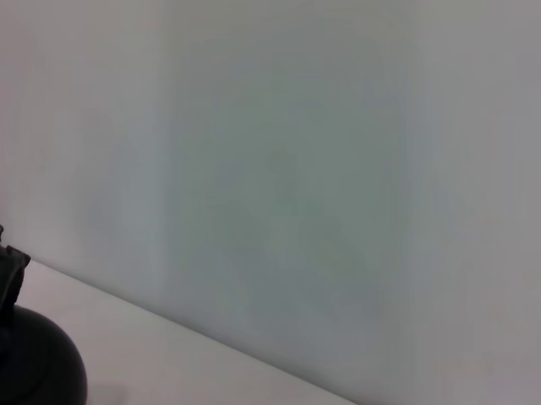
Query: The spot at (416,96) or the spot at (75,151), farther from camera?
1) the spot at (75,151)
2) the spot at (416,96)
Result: 1
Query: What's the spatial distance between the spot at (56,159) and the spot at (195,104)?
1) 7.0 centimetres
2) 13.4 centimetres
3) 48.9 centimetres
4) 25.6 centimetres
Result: 4
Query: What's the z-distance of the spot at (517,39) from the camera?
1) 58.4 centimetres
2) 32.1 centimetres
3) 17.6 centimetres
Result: 2
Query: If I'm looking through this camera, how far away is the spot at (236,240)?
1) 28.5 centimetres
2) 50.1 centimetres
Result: 2
